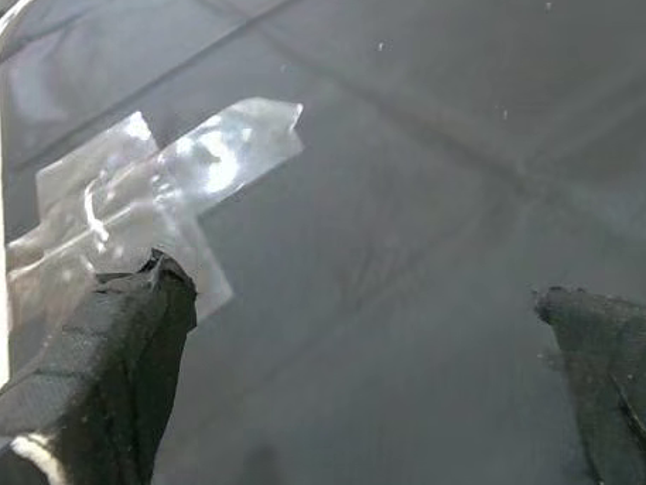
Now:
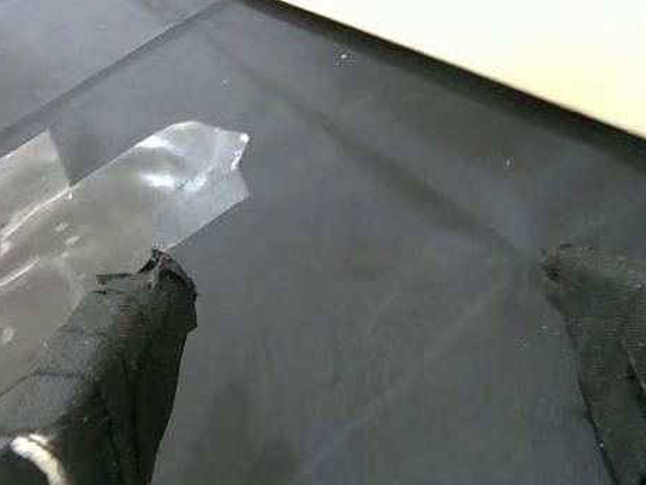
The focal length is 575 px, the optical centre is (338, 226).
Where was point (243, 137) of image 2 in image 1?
[299, 107]
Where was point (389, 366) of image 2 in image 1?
[408, 253]
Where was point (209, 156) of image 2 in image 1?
[269, 124]
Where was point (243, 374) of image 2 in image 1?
[301, 264]
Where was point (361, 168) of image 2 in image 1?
[391, 125]
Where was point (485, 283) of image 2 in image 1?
[482, 196]
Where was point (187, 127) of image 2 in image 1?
[251, 103]
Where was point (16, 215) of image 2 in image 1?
[118, 172]
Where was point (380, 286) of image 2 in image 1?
[404, 202]
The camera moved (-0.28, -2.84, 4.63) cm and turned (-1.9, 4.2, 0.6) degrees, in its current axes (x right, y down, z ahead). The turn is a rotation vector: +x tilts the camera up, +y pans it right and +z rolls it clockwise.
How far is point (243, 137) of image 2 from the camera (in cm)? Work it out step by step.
Match in image 1: (299, 107)
Lens distortion: small
Corrected for the turn = (299, 107) rotated by (1.9, -4.2, -0.6) degrees = (255, 87)
Shift in y = 87 − 137 = -50 px
Pixels from centre = 87 − 226 = -139 px
Depth = (focal length × move down − pixels from centre × move ahead) / shift = (575 × (-2.84) − (-139) × 4.63) / (-50) = (-1633 − (-643.57)) / (-50) = -989.43 / (-50) = 19.8 cm
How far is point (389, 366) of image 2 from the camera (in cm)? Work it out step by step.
Match in image 1: (408, 253)
Lens distortion: small
Corrected for the turn = (408, 253) rotated by (1.9, -4.2, -0.6) degrees = (366, 233)
Shift in y = 233 − 366 = -133 px
Pixels from centre = 233 − 226 = 7 px
Depth = (focal length × move down − pixels from centre × move ahead) / shift = (575 × (-2.84) − 7 × 4.63) / (-133) = (-1633 − 32.41) / (-133) = -1665.41 / (-133) = 12.5 cm
